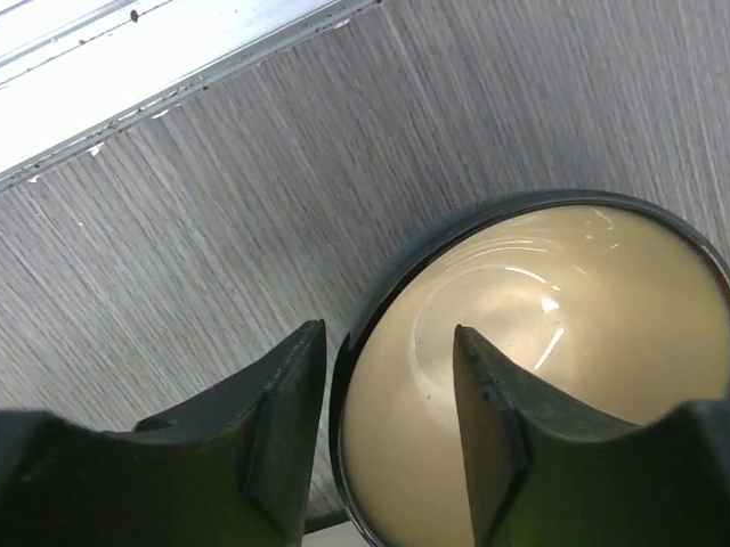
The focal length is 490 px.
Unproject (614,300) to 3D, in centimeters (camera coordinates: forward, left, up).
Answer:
(15.9, -8.3, -0.9)

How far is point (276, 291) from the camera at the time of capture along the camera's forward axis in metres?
0.180

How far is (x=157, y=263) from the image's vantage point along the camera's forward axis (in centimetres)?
17.2

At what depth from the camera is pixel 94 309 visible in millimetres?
173

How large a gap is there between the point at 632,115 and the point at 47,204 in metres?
0.207

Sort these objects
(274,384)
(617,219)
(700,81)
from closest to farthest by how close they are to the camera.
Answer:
(274,384)
(617,219)
(700,81)

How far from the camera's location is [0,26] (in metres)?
0.163

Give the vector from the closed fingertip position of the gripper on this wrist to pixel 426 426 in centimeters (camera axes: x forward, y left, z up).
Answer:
(1.3, -1.3, -3.2)

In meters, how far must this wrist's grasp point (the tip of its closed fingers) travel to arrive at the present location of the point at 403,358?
0.015

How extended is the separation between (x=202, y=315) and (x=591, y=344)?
139 millimetres

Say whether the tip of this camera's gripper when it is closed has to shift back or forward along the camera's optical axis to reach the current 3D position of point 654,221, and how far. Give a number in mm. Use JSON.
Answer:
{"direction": "back", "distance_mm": 18}

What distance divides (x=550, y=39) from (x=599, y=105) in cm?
3.1

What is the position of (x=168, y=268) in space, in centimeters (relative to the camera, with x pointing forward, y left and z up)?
(17.3, 6.7, 0.2)

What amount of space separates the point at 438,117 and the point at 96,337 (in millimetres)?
141

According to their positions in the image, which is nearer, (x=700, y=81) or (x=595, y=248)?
(x=595, y=248)

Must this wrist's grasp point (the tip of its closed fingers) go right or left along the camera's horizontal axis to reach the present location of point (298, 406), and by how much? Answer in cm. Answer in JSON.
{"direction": "left", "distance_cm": 2.2}

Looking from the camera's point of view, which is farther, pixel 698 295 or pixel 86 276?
pixel 86 276

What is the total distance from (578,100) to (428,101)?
57 millimetres

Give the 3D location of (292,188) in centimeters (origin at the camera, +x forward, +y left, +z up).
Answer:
(17.1, 2.5, 2.9)

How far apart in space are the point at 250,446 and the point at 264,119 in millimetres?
118

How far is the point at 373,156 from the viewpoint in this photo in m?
0.172

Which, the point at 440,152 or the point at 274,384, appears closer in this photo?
the point at 274,384

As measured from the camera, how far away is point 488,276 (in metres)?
0.161

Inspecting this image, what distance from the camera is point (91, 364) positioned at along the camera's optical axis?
17.8 cm

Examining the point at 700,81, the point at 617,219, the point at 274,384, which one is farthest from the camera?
the point at 700,81

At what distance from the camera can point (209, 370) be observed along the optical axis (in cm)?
18.4

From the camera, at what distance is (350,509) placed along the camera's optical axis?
0.136 meters
